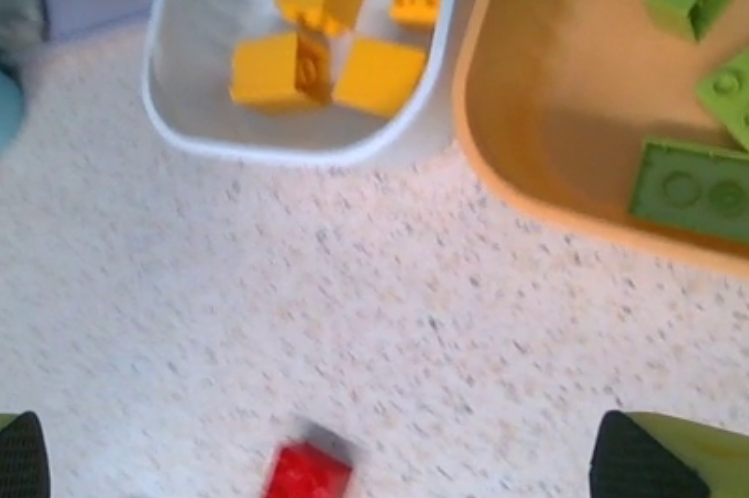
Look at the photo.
### If the image were flipped left-to-right, on which side of the green stud brick at column 736, row 197 would the red lego at column 308, row 483 be, right or left?
right

### If this picture were rotated 90 degrees counterclockwise, which of the green stud brick at column 736, row 197 or the red lego at column 308, row 483 would be further left?
the green stud brick

### Turn this photo 90° to the right: does the green stud brick at column 736, row 197 end up above or below the red lego at column 308, row 483?
below

